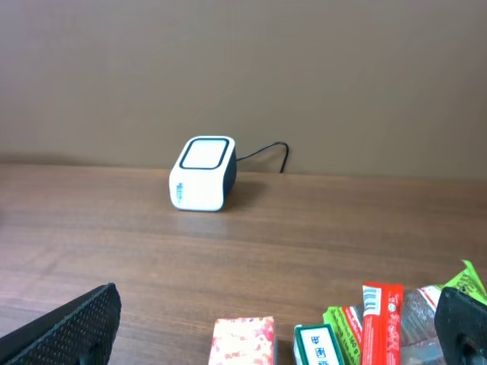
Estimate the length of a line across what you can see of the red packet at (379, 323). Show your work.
True size ≈ 2.9 cm
Edge pixels: (363, 323), (399, 324)
Apparent size = √((399 − 363)² + (324 − 323)²) = 36 px
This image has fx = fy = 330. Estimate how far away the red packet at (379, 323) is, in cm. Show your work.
Distance = focal length × true size ÷ apparent size = 330 × 2.9 ÷ 36 = 26.6 cm
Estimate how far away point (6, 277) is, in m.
0.40
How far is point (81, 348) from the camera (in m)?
0.08
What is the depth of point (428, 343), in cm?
26.6
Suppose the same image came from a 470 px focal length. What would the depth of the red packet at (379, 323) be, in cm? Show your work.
Distance = focal length × true size ÷ apparent size = 470 × 2.9 ÷ 36 = 37.9 cm
